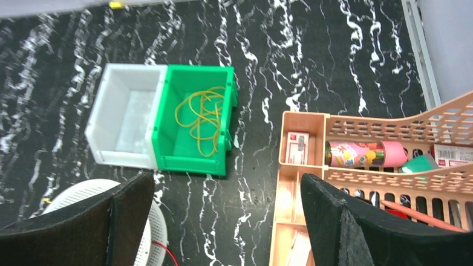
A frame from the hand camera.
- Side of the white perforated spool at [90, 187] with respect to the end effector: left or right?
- left
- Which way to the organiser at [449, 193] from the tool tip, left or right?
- right
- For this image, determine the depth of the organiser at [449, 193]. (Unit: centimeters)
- 41.1 cm
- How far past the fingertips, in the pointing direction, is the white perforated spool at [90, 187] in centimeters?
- 14.3 cm
